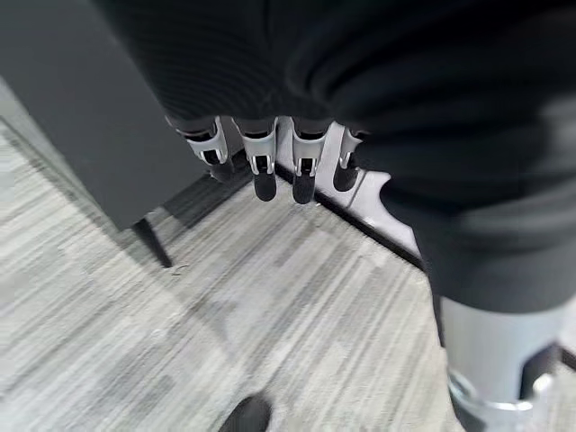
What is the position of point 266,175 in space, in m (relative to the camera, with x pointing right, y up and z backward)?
(-0.017, 0.035, -0.172)

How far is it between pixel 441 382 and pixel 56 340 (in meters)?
0.795

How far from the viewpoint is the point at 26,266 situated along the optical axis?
59.5 cm

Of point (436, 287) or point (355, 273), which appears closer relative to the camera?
point (436, 287)

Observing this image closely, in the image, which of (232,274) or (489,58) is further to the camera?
(232,274)

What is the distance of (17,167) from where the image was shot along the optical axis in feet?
2.328

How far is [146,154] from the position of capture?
13.60 inches

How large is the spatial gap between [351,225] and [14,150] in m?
0.914

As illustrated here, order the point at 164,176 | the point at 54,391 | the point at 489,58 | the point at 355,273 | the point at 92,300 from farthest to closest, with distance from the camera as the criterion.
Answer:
the point at 355,273, the point at 92,300, the point at 54,391, the point at 164,176, the point at 489,58

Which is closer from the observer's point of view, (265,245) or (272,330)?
(272,330)

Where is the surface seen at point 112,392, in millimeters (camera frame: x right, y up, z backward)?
(-335, -295, -518)

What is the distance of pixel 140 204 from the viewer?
1.291 feet

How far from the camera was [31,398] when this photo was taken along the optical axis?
0.491 m

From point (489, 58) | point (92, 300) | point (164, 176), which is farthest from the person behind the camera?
point (92, 300)

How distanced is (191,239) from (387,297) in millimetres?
504

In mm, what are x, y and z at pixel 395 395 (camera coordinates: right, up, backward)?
(212, -343, -594)

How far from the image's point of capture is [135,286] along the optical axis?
0.616 metres

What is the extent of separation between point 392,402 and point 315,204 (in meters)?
0.504

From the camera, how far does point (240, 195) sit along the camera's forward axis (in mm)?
776

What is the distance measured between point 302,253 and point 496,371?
2.110 ft

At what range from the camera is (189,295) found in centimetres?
62.7

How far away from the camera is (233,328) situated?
0.608m

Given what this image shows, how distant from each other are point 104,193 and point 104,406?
0.414m
